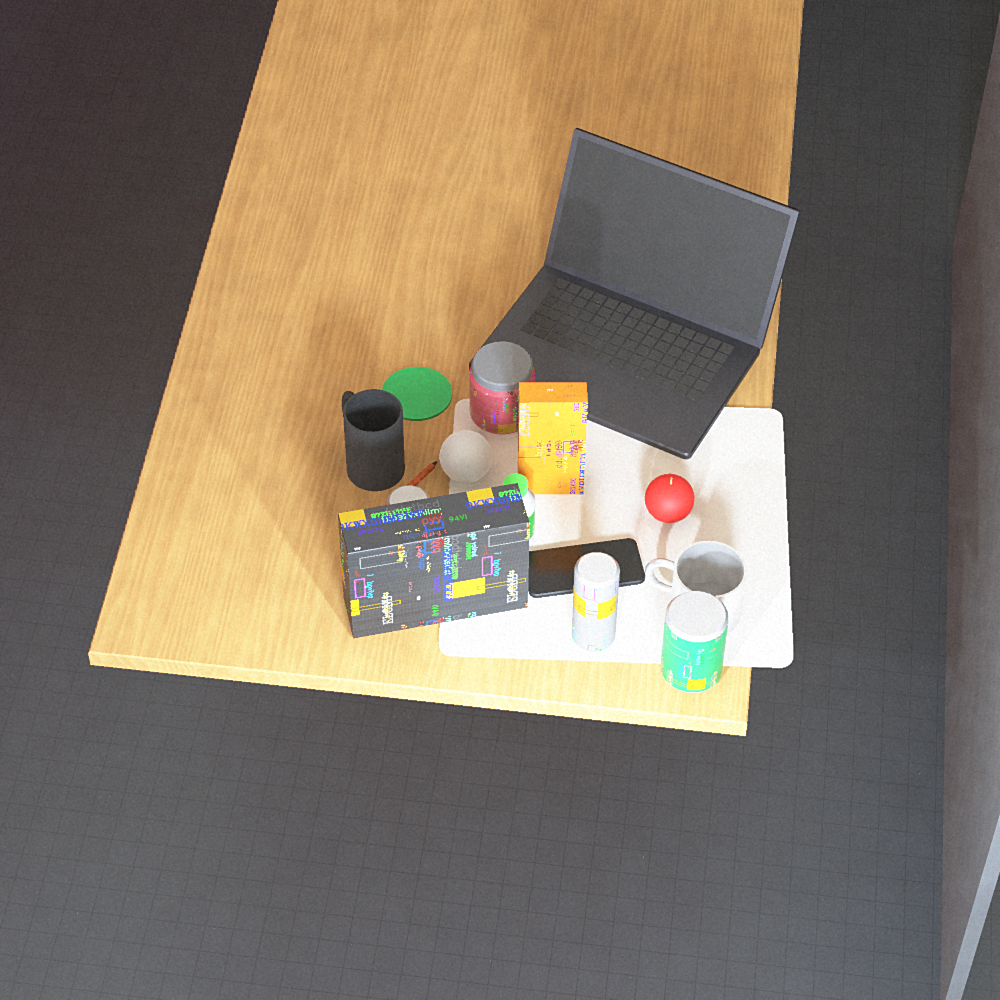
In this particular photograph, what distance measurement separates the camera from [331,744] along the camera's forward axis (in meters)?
3.666

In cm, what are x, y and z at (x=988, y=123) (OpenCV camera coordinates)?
(77.4, -59.7, 395.1)

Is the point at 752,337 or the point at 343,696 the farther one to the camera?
the point at 343,696

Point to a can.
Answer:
(595,601)

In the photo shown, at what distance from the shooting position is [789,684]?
3.740 metres

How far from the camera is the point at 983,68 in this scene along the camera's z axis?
4646mm

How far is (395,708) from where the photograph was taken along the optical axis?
3.708m

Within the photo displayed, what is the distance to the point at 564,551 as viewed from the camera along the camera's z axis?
10.122 feet

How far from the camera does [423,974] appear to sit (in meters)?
3.423

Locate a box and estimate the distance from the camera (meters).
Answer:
(552, 436), 3.068 meters

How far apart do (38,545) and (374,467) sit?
38.16 inches

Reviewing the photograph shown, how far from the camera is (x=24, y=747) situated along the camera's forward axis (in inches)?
144.06

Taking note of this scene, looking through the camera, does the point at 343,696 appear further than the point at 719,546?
Yes

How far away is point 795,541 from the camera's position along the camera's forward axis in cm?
391.7

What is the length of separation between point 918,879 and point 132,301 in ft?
5.460

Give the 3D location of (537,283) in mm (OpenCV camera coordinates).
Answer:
(51, -294, 3378)

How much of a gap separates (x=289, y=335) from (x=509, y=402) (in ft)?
1.153

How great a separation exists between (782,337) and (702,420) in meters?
1.017

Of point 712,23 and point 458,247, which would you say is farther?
point 712,23
